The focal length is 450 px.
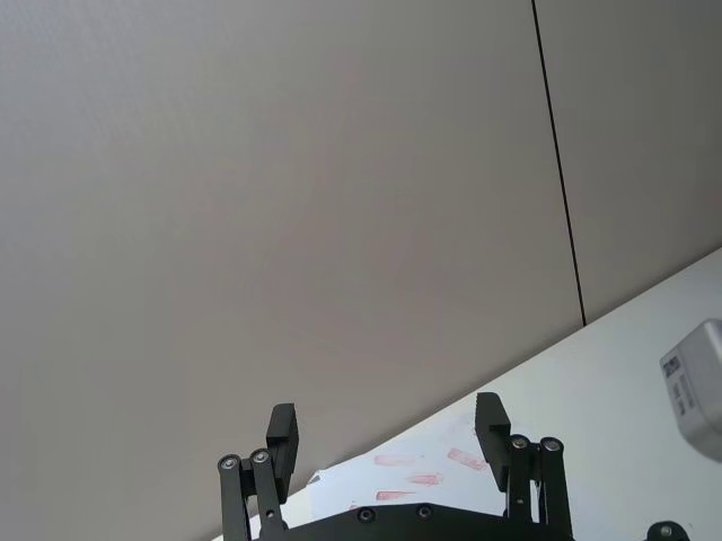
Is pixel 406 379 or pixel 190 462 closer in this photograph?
pixel 190 462

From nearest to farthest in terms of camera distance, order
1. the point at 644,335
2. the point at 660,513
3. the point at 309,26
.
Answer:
the point at 660,513, the point at 309,26, the point at 644,335

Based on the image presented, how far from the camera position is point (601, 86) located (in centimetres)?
49.4

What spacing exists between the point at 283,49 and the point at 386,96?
9.6cm

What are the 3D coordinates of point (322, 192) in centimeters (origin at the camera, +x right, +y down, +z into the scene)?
(-3.5, -6.1, 37.9)

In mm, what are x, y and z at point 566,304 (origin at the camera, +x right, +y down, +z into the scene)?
(241, 49, 524)

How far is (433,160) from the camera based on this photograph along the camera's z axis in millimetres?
421

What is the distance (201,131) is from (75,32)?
0.097 m

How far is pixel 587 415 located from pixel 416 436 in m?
0.155

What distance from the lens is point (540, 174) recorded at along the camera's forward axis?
0.478 meters

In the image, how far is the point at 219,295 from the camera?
355mm

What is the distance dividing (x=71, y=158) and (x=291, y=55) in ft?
0.584

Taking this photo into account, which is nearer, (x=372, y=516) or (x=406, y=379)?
(x=372, y=516)

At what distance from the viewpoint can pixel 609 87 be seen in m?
0.499

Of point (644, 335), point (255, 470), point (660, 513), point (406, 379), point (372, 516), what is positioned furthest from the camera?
point (644, 335)

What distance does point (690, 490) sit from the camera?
302 millimetres

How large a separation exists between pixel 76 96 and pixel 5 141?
52 mm

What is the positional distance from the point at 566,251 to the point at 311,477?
36.7 centimetres

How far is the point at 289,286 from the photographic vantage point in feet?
1.241

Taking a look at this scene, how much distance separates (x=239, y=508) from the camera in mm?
148

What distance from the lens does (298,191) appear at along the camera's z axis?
370 millimetres

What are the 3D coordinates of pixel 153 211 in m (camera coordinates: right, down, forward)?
(-0.154, -0.039, 0.327)

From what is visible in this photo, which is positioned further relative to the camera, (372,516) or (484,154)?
(484,154)
